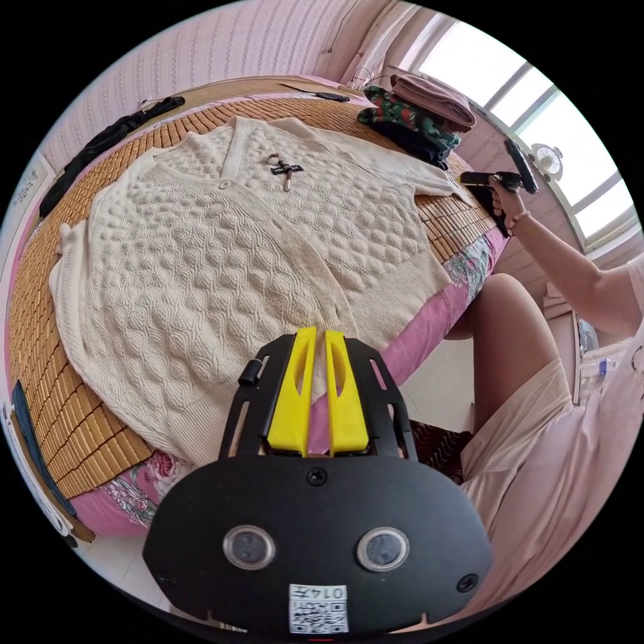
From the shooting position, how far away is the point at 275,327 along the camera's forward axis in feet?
0.61

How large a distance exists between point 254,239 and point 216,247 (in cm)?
4.6

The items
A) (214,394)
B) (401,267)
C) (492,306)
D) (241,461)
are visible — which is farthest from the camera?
(492,306)

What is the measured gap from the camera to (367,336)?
0.653 ft

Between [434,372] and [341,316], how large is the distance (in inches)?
36.82

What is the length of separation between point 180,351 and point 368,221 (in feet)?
0.95

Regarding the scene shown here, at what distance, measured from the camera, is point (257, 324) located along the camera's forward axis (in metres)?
0.18

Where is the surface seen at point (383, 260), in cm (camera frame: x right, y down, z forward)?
(7.7, -8.7, 22.8)

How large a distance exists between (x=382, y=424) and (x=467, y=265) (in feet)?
1.31

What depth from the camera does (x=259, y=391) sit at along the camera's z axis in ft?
0.26

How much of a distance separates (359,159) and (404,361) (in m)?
0.42

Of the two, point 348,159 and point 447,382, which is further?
point 447,382

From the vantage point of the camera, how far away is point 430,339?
237 mm

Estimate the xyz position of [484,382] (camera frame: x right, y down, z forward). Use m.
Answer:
(0.345, 0.117, 0.308)

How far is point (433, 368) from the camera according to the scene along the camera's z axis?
0.90 meters

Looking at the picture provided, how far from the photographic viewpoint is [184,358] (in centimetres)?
15.2

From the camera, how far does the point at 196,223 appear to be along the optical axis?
0.19 meters

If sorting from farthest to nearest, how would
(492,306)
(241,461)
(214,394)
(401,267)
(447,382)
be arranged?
(447,382)
(492,306)
(401,267)
(214,394)
(241,461)

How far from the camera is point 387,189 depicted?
0.936ft

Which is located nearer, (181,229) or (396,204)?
(181,229)

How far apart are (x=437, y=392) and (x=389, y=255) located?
931mm

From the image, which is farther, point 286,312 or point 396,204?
point 396,204

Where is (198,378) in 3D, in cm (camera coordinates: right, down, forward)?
(-11.9, 4.7, 15.3)
